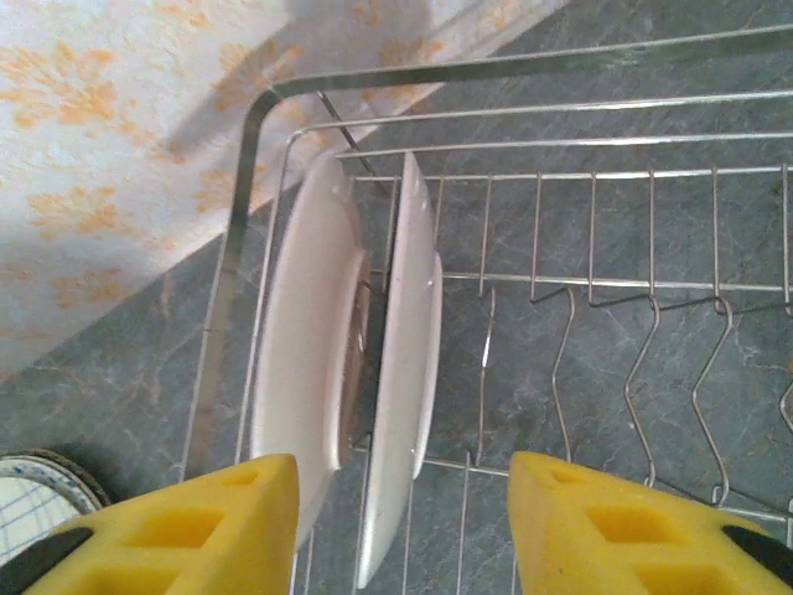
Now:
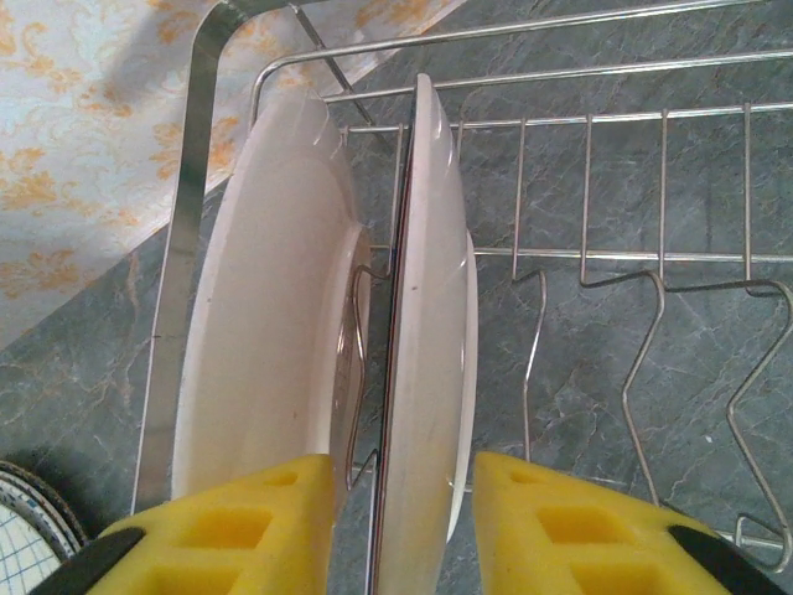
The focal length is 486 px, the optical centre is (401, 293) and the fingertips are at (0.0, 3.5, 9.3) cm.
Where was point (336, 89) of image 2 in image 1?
[344, 146]
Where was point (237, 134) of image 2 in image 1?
[263, 179]
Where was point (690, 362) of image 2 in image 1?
[617, 365]
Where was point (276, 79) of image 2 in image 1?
[301, 140]
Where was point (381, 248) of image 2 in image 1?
[378, 272]
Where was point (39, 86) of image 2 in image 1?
[123, 142]
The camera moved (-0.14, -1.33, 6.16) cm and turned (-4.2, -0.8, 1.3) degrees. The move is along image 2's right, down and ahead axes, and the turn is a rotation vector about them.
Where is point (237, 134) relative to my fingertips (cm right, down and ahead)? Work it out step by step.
In image 1: (263, 179)
Lens distortion: small
Corrected for the turn = (263, 179) rotated by (4.2, 0.8, -1.3) degrees = (265, 144)
Shift in x = 265 − 237 = 28 px
Pixels from centre = 265 − 401 = -136 px
Depth = (focal length × move right − pixels from centre × move ahead) ÷ shift = (486 × (-0.14) − (-136) × 6.16) ÷ 28 = (-68.04 − (-837.76)) ÷ 28 = 769.72 ÷ 28 = 27.5 cm
Right of the camera ≈ -9.4 cm
Down from the camera ≈ -9.1 cm
From the fingertips = (right, down, depth) − fingertips = (-9.4, -9.1, 27.5) − (0.0, 3.5, 9.3) = (-9.4, -12.6, 18.2) cm
Between the fingers? no
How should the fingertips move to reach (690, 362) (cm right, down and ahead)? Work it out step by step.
In image 1: (617, 365)
Lens distortion: small
Corrected for the turn = (617, 365) rotated by (4.2, 0.8, -1.3) degrees = (625, 324)
Shift in x = 625 − 690 = -65 px
Pixels from centre = 625 − 401 = 224 px
Depth = (focal length × move right − pixels from centre × move ahead) ÷ shift = (486 × (-0.14) − 224 × 6.16) ÷ (-65) = (-68.04 − 1379.84) ÷ (-65) = -1447.88 ÷ (-65) = 22.3 cm
Right of the camera = (x − centre x) × depth ÷ focal length = (690 − 401) × 22.3 ÷ 486 = 13.3 cm
Down from the camera = (y − centre y) × depth ÷ focal length = (362 − 293) × 22.3 ÷ 486 = 3.2 cm
From the fingertips = (right, down, depth) − fingertips = (13.3, 3.2, 22.3) − (0.0, 3.5, 9.3) = (13.3, -0.3, 13.0) cm
Between the fingers? no
